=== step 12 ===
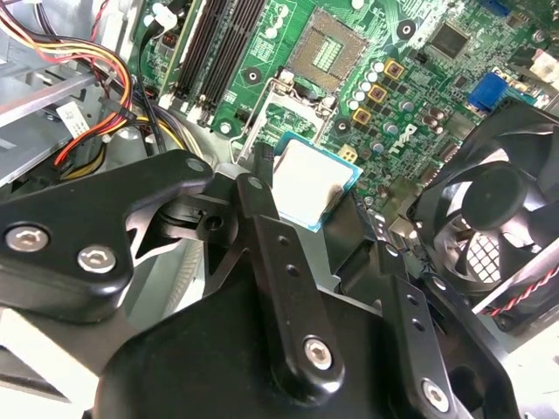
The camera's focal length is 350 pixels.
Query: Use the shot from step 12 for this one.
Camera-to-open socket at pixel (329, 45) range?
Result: 0.229 m
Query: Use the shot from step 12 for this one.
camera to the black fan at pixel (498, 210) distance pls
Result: 0.171 m
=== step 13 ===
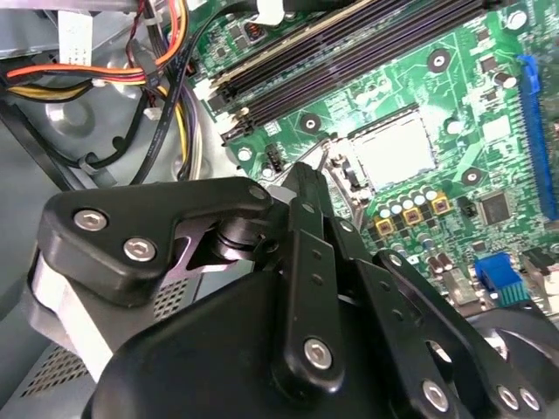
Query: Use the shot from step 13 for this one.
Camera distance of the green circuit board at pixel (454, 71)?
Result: 0.185 m
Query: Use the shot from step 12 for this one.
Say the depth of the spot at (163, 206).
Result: 0.102 m
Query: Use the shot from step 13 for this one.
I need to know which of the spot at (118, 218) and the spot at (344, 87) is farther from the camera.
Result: The spot at (344, 87)
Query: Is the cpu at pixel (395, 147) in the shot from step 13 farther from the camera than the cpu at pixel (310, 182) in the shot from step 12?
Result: Yes
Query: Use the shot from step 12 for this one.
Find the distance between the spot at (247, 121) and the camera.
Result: 0.258 m
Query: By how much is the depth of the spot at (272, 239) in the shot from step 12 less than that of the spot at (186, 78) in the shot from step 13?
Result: 0.105 m
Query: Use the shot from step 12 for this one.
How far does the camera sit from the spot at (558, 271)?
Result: 0.146 m
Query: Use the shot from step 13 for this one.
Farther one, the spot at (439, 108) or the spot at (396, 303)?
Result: The spot at (439, 108)
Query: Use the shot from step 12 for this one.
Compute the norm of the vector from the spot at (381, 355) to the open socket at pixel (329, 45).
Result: 0.207 m
